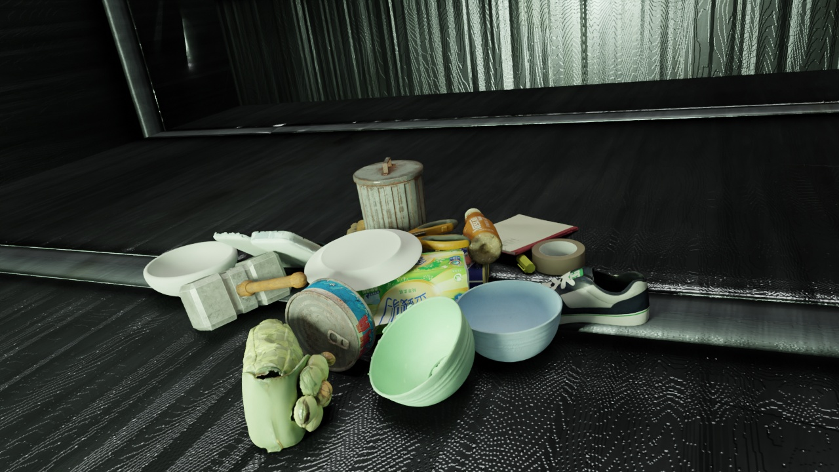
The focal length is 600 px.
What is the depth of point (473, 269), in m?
1.03
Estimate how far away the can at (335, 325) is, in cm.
86.2
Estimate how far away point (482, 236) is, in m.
1.03
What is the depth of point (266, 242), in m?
1.10
